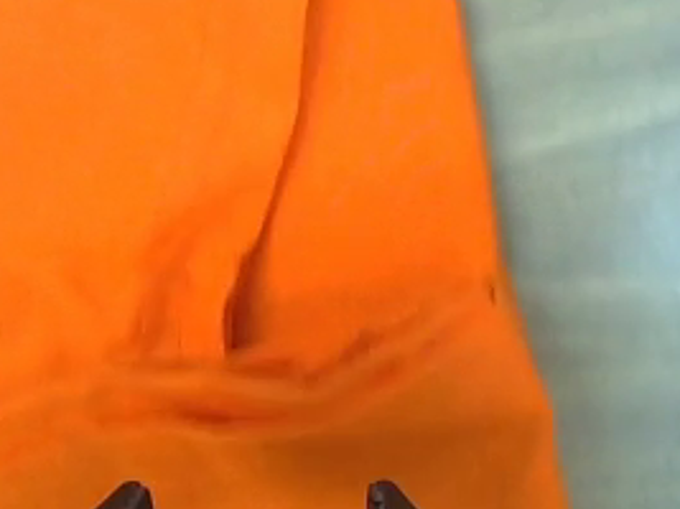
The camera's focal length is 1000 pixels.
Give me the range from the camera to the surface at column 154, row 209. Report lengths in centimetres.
20.0 centimetres
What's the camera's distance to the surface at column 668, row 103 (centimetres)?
18.9 centimetres
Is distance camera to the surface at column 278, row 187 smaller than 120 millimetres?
no
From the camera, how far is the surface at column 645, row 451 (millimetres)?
188 millimetres
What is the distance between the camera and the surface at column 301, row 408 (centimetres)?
18.8 centimetres
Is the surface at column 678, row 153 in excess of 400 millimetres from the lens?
no
